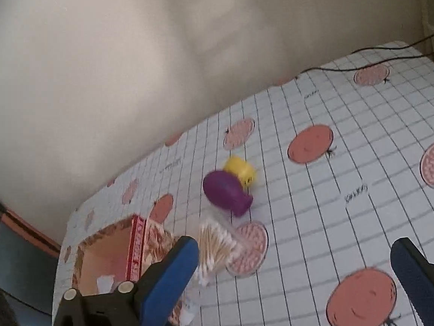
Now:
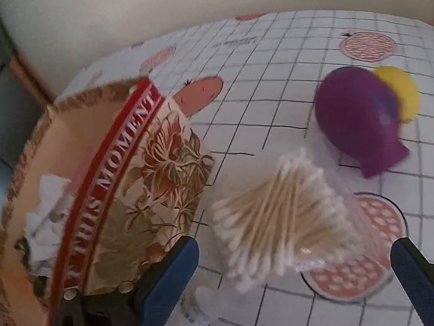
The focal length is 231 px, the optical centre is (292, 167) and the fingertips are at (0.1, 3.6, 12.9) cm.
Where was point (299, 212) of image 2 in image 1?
[212, 244]
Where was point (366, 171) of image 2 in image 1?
[236, 215]
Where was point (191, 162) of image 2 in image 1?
[169, 242]
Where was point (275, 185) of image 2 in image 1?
[200, 237]
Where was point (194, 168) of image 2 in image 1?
[172, 244]
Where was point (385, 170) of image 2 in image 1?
[249, 209]
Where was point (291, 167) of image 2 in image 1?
[204, 227]
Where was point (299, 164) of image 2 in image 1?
[208, 224]
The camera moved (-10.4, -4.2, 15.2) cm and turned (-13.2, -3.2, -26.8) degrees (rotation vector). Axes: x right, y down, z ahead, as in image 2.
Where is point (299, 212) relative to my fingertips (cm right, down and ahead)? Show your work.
Same point in image 1: (212, 244)
Lens distortion: too large to triangulate
Estimated depth ≈ 12.4 cm
Right of the camera = (x − centre x) × depth ÷ focal length = (299 − 292) × 12.4 ÷ 231 = 0.4 cm
Down from the camera = (y − centre y) × depth ÷ focal length = (212 − 167) × 12.4 ÷ 231 = 2.4 cm
From the fingertips = (right, down, depth) − fingertips = (0.4, 2.4, 12.4) − (0.1, 3.6, 12.9) = (0.3, -1.2, -0.5) cm
Between the fingers? maybe
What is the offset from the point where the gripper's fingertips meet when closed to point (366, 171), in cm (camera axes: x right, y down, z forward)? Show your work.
Same point in image 1: (236, 215)
Lens distortion: small
With the camera's turn undone = (236, 215) rotated by (13.2, 3.2, 26.8) degrees = (246, 136)
Shift in x = 246 − 366 = -120 px
Pixels from centre = 246 − 292 = -46 px
Depth = (focal length × move right − pixels from centre × move ahead) ÷ shift = (231 × (-10.4) − (-46) × 15.2) ÷ (-120) = (-2402.4 − (-699.2)) ÷ (-120) = -1703.2 ÷ (-120) = 14.2 cm
Right of the camera ≈ 4.7 cm
Down from the camera ≈ 0.3 cm
From the fingertips = (right, down, depth) − fingertips = (4.7, 0.3, 14.2) − (0.1, 3.6, 12.9) = (4.6, -3.3, 1.3) cm
Between the fingers? no
